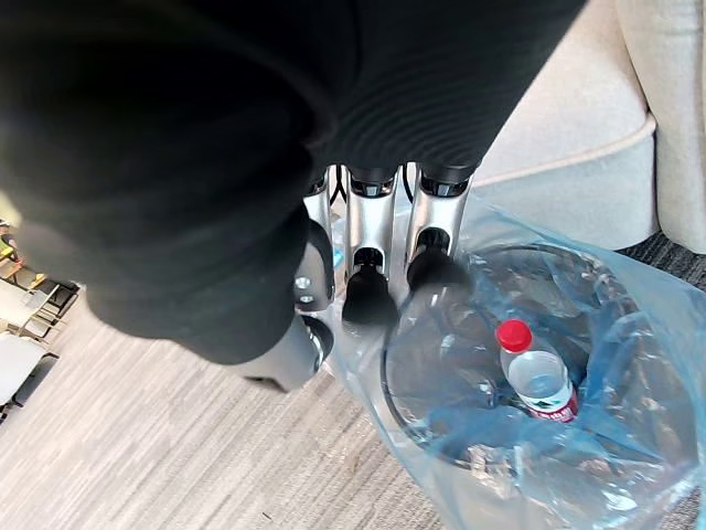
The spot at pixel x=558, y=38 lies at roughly 53 millimetres from the camera.
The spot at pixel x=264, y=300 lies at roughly 63 millimetres from the camera.
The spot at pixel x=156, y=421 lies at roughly 1082 millimetres from the camera.
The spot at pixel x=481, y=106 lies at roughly 62 millimetres from the camera.
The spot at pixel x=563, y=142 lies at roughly 285 millimetres from the camera.
